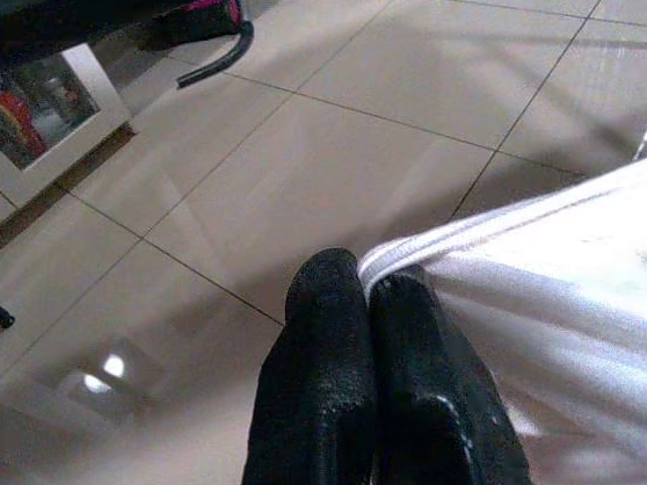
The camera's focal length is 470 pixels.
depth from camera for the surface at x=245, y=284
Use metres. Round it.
0.95 metres

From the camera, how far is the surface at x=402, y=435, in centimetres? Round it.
6 centimetres

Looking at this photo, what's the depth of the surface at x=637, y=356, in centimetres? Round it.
8 centimetres

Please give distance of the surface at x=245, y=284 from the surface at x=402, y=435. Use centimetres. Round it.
90 centimetres

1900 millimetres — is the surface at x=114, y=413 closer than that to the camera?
yes

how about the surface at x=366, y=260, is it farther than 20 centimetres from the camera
no

